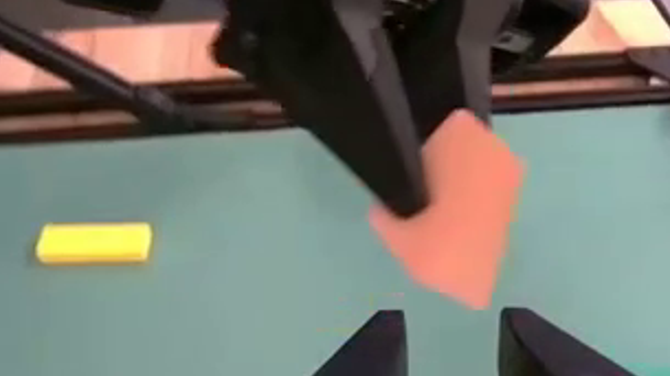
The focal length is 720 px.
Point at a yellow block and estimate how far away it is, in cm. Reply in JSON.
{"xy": [75, 242], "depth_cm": 61.3}
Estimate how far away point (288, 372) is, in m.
0.554
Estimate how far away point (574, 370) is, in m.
0.084
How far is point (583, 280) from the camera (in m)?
0.607
